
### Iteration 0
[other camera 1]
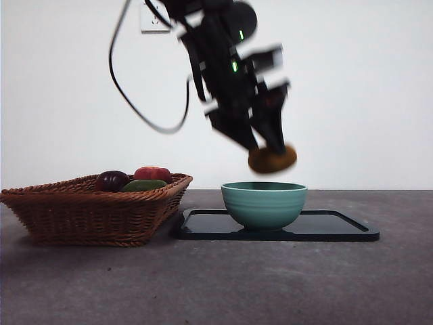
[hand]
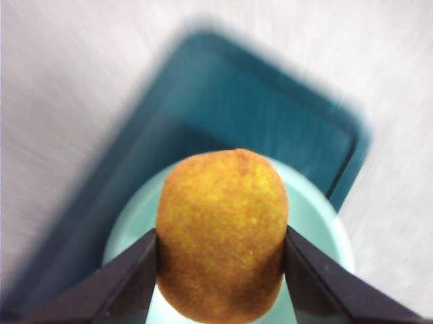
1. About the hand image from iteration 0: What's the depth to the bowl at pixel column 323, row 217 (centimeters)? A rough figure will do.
It's 17 cm away.
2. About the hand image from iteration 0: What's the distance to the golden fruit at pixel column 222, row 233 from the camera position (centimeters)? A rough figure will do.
It's roughly 11 cm from the lens.

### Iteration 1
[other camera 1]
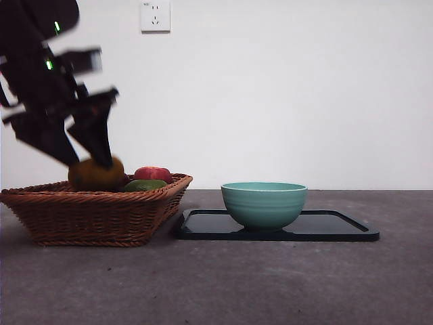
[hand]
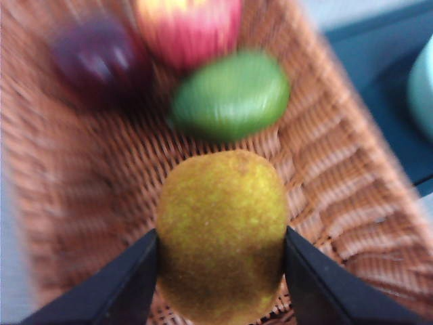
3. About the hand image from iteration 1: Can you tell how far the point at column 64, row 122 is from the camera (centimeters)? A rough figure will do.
Around 20 cm.
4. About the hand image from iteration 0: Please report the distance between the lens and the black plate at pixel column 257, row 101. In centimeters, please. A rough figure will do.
About 24 cm.
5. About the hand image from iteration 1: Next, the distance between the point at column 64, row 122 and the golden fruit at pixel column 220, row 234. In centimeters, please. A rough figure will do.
It's about 15 cm.
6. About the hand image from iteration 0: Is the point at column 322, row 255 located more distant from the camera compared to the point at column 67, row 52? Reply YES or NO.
NO
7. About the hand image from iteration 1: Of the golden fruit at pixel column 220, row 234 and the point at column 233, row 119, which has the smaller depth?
Closer: the golden fruit at pixel column 220, row 234
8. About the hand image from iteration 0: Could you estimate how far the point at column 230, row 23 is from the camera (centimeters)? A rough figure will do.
That's 25 cm.
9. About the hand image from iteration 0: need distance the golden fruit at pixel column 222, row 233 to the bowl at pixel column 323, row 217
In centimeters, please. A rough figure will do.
Roughly 8 cm in a straight line.
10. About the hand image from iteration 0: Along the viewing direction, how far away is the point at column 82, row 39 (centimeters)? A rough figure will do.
Somewhere near 24 cm.
